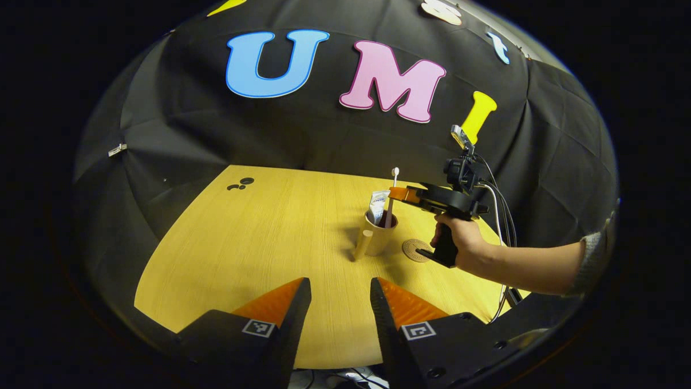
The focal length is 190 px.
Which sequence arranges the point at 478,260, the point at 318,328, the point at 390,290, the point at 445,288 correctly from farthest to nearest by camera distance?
the point at 445,288 > the point at 318,328 > the point at 478,260 > the point at 390,290

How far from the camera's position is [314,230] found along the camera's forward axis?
45.1 cm

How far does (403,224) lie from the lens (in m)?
0.540

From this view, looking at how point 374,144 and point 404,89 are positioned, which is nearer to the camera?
point 404,89

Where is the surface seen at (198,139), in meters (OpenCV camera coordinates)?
(-0.559, -0.245, 0.504)

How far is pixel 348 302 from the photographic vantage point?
28.9cm

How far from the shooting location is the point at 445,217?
0.882ft

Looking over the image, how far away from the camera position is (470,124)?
0.609m

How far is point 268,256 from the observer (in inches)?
13.71

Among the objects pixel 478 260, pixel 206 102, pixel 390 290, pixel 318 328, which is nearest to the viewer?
pixel 390 290

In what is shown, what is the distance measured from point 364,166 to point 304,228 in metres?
0.411

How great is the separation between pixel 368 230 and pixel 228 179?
54.2 centimetres

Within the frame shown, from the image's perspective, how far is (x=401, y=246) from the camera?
0.452 metres

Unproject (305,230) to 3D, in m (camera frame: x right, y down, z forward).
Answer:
(-0.101, 0.102, 0.443)

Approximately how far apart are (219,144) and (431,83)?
0.830m

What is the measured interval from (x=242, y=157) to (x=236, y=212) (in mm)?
314

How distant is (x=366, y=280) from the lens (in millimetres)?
341

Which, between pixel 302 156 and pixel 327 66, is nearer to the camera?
pixel 327 66

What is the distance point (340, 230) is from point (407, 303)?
1.245 ft

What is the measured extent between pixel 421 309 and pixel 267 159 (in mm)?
723

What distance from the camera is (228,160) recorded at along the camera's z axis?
0.626 m

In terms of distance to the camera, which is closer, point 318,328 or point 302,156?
point 318,328

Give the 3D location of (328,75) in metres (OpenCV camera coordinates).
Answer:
(-0.052, -0.427, 0.465)
